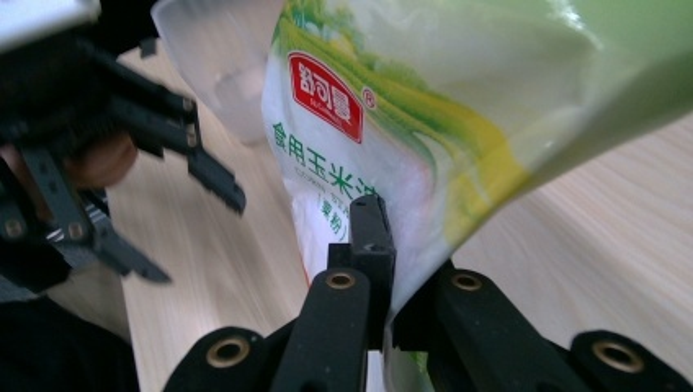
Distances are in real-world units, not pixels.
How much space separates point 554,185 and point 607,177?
0.118 ft

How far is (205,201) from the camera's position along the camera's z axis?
307 mm

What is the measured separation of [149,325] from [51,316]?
0.171 m

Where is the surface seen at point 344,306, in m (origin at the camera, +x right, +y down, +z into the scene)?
(0.000, 0.020, 0.063)

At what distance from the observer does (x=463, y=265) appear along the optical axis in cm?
23.2

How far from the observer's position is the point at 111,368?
316mm

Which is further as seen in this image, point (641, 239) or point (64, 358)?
point (64, 358)

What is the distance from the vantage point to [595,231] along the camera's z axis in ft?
0.754

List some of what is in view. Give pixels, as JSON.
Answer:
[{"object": "green-and-white bag", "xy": [425, 154]}]

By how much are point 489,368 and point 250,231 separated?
25.0 centimetres

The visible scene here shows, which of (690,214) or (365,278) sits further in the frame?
(690,214)

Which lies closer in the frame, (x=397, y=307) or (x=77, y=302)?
(x=397, y=307)

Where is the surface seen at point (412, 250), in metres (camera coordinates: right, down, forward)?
(0.015, 0.012, 0.078)

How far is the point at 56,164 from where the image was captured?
17.4cm

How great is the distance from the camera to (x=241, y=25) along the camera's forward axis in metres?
0.374

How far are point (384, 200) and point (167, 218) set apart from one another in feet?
0.860

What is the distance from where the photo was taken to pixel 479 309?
2.43 inches

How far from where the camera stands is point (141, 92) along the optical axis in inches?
7.87
